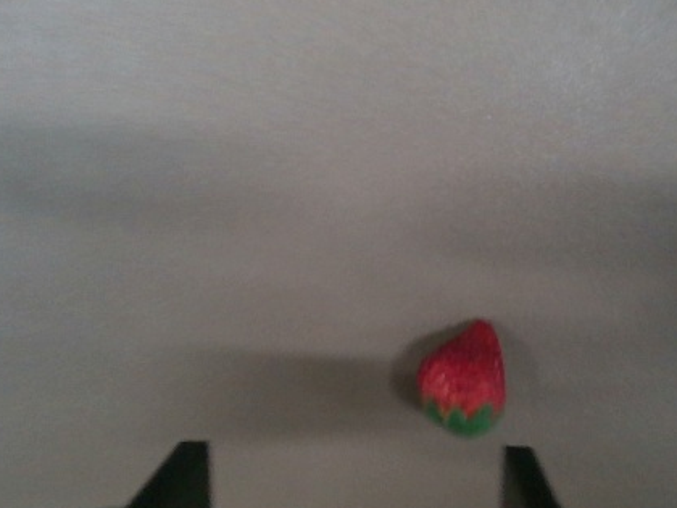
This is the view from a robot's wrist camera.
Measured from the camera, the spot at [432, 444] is 22.9 centimeters away.
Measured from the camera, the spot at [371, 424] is 22.9 centimeters away.
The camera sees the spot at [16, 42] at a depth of 20.8 centimeters.
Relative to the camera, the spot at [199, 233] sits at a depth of 21.7 centimeters.
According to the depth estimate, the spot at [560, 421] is 22.5 centimeters from the camera.
